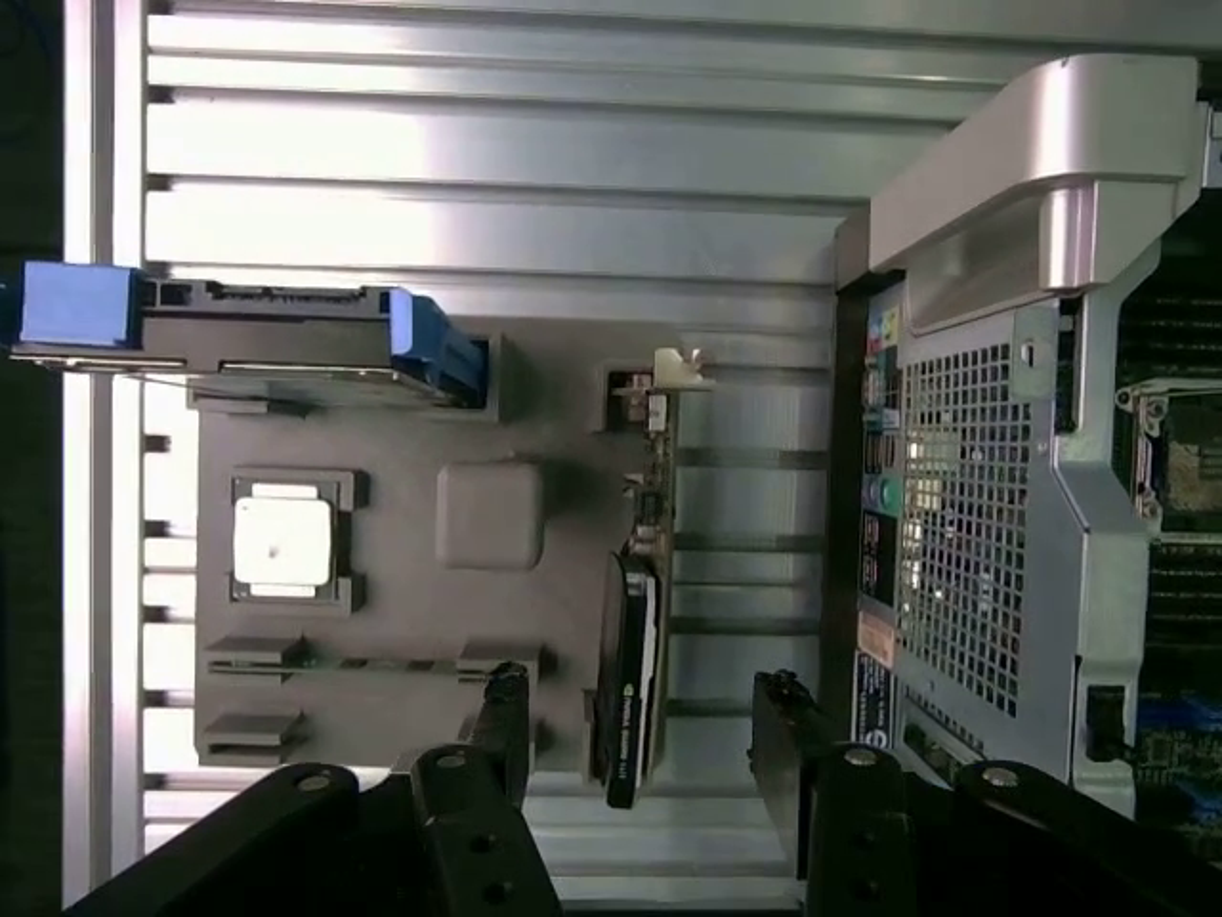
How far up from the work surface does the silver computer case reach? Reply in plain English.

The silver computer case stands 16.8 centimeters high.

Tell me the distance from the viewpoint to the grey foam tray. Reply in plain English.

The depth of the grey foam tray is 34.5 centimeters.

